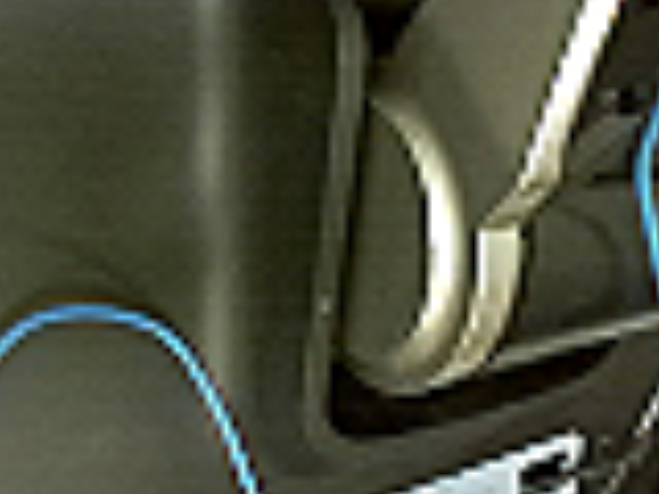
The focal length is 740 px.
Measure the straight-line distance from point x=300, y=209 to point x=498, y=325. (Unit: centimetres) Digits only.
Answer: 8
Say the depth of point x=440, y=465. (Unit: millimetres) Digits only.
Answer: 391
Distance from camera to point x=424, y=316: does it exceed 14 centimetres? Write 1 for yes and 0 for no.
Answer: 1
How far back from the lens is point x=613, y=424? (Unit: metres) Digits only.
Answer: 0.47
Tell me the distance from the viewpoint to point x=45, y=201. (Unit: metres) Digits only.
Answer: 0.25
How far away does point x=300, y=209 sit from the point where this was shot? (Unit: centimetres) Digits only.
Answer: 27
